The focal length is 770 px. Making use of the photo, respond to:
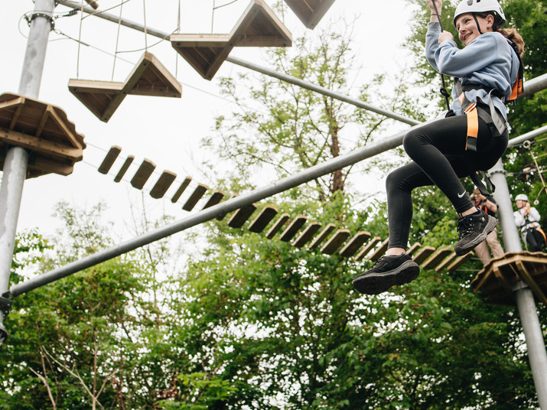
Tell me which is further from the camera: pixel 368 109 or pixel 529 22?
pixel 529 22

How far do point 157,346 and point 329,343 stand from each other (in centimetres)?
381

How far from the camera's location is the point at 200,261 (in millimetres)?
18464

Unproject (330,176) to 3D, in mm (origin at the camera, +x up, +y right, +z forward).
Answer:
(704, 1412, 18952)

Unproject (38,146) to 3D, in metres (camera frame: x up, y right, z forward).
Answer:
(0.45, -1.79, 6.06)

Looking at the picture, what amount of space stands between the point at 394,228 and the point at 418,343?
973 cm

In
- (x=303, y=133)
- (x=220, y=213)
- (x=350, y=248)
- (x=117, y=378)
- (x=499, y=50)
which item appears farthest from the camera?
(x=303, y=133)

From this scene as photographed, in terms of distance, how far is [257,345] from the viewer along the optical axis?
15.6 meters

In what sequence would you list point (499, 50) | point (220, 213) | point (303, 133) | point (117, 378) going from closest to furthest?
point (499, 50) < point (220, 213) < point (117, 378) < point (303, 133)

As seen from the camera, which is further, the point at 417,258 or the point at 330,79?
the point at 330,79

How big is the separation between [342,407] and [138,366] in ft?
15.3

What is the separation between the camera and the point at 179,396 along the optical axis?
16.3 metres

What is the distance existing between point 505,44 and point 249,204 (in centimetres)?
241

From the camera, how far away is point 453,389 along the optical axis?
1423cm

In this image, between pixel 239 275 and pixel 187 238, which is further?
pixel 187 238

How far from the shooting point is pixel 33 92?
20.2 feet

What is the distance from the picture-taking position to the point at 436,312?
12.9 meters

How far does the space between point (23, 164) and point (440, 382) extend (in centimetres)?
1074

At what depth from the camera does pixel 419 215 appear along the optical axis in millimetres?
14738

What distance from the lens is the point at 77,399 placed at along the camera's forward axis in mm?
15856

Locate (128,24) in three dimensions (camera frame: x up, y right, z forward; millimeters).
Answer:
(1465, -1165, 6339)

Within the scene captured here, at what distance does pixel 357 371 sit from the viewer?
13544 mm

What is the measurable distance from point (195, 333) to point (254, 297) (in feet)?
5.20
